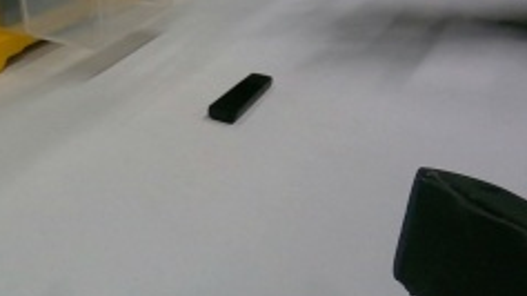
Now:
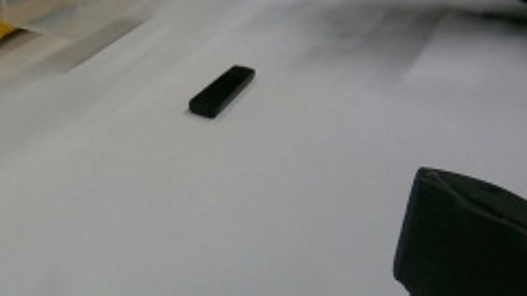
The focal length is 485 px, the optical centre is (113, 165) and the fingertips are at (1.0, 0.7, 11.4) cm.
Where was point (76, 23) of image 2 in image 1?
[96, 34]
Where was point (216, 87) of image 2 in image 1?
[235, 94]
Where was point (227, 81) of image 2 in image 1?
[246, 87]
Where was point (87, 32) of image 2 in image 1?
[107, 42]
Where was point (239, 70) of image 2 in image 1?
[256, 77]
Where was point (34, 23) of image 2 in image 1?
[56, 34]
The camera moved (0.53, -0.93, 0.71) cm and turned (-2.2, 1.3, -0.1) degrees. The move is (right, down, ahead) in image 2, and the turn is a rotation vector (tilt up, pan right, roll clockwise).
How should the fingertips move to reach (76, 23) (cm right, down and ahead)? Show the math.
Match in image 1: (96, 34)
Lens distortion: small
Corrected for the turn = (96, 34) rotated by (2.2, -1.3, 0.1) degrees = (85, 14)
Parallax in x = 85 − 76 = 9 px, too small to triangulate
Estimated depth ≈ 33.2 cm
Right of the camera = (x − centre x) × depth / focal length = (76 − 113) × 33.2 / 485 = -2.5 cm
Down from the camera = (y − centre y) × depth / focal length = (23 − 165) × 33.2 / 485 = -9.7 cm
From the fingertips = (right, down, depth) − fingertips = (-2.5, -9.7, 33.2) − (1.0, 0.7, 11.4) = (-3.5, -10.4, 21.8) cm
If I closed now, would that point be between the fingertips? no
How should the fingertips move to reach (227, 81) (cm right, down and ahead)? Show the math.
Match in image 1: (246, 87)
Lens distortion: small
Corrected for the turn = (246, 87) rotated by (2.2, -1.3, 0.1) degrees = (235, 69)
Parallax in y = 69 − 81 = -12 px
Pixels from centre = 69 − 165 = -96 px
Depth = (focal length × move down − pixels from centre × move ahead) / parallax = (485 × (-0.93) − (-96) × 0.71) / (-12) = (-451.05 − (-68.16)) / (-12) = -382.89 / (-12) = 31.9 cm
Right of the camera = (x − centre x) × depth / focal length = (227 − 113) × 31.9 / 485 = 7.5 cm
Down from the camera = (y − centre y) × depth / focal length = (81 − 165) × 31.9 / 485 = -5.5 cm
From the fingertips = (right, down, depth) − fingertips = (7.5, -5.5, 31.9) − (1.0, 0.7, 11.4) = (6.5, -6.2, 20.5) cm
If I closed now, would that point be between the fingertips? no
